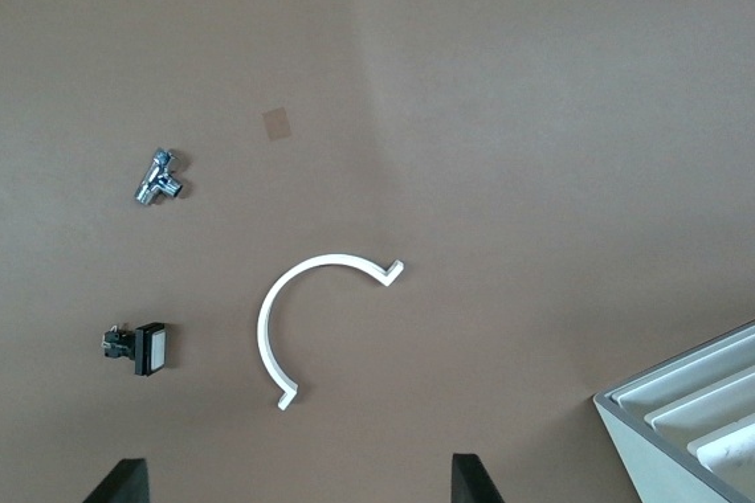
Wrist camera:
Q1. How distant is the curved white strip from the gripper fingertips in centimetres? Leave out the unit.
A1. 37.0

